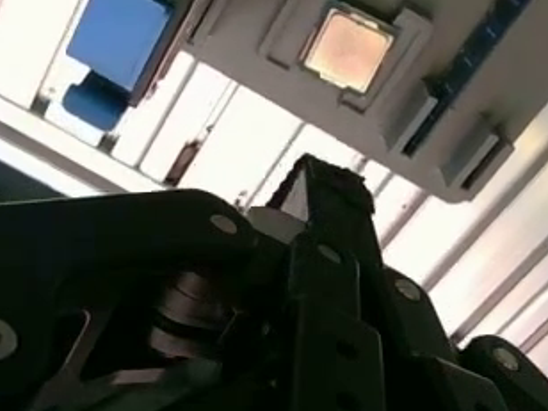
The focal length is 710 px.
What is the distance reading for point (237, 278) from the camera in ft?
0.380

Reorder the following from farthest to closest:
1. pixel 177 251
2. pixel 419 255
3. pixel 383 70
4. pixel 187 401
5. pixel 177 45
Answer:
pixel 419 255 > pixel 383 70 > pixel 177 45 > pixel 177 251 > pixel 187 401

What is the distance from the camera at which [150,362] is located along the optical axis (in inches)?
4.33

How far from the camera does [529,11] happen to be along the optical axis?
0.331 m

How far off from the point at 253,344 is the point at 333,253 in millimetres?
23

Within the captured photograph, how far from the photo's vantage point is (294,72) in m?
0.349

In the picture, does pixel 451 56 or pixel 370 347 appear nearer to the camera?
pixel 370 347

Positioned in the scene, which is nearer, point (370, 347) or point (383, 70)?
point (370, 347)

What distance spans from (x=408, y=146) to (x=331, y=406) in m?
0.273

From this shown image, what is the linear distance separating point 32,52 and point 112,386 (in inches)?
11.79

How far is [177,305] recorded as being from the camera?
11.1 centimetres

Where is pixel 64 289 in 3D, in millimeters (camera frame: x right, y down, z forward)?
(-27, 11, 91)

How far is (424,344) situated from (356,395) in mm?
31

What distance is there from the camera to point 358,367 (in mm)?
94

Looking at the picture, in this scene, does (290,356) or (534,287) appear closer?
(290,356)

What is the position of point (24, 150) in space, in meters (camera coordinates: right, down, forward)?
(-0.138, -0.030, 0.391)

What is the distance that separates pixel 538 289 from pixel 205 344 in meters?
0.347

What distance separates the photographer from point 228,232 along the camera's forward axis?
11.7 centimetres

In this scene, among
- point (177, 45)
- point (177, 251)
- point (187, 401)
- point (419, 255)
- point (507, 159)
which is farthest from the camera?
point (419, 255)

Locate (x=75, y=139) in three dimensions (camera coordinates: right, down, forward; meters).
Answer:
(-0.108, -0.035, 0.386)

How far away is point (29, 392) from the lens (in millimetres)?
74

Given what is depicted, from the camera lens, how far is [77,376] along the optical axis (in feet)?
0.325

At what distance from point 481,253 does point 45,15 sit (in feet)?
0.880
